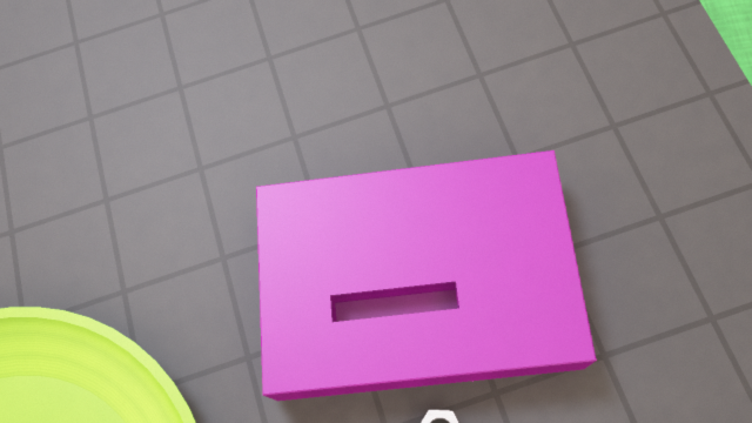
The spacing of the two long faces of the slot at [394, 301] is 1.1 cm.
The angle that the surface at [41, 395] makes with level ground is 0°.
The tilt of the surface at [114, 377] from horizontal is 23°.
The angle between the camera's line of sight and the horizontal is 69°.
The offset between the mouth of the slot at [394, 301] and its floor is 1.4 cm.
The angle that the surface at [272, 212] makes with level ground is 0°.
